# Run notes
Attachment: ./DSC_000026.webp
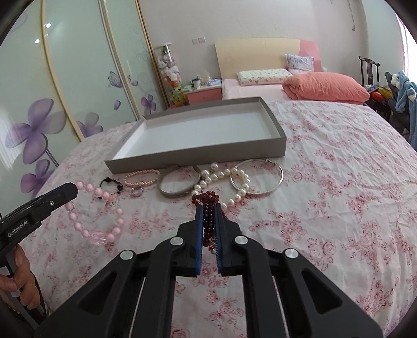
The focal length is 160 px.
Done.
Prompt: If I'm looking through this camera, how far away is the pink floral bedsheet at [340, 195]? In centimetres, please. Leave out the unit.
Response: 15.4

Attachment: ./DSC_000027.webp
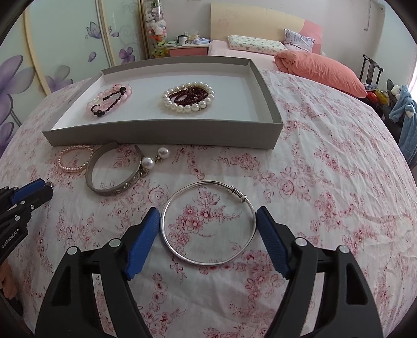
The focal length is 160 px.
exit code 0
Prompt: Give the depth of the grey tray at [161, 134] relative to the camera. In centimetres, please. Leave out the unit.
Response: 14.9

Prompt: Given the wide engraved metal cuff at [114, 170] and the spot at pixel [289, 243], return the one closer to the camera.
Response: spot at pixel [289, 243]

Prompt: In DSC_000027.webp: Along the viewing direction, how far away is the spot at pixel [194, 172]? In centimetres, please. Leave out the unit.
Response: 14.5

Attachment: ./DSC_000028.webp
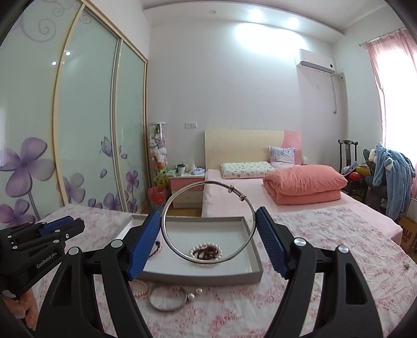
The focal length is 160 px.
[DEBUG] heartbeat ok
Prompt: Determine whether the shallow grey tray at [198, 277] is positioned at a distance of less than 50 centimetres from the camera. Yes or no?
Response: yes

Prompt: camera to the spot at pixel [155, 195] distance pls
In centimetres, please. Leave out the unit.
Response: 202.1

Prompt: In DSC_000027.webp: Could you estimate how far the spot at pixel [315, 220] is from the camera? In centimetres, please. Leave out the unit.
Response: 11.5

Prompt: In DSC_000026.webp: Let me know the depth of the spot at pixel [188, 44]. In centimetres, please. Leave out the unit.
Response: 173.5

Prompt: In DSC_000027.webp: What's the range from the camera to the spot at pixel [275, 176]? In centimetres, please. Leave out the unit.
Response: 14.2

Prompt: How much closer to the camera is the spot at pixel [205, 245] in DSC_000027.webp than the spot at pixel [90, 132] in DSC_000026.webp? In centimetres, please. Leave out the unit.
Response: 86.1

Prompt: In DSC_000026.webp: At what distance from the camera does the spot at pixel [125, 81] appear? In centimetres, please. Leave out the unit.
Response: 133.1

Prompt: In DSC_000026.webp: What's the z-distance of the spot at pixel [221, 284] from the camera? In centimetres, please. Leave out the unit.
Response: 12.1

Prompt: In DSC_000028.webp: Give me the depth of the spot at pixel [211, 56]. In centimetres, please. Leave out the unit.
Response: 207.8

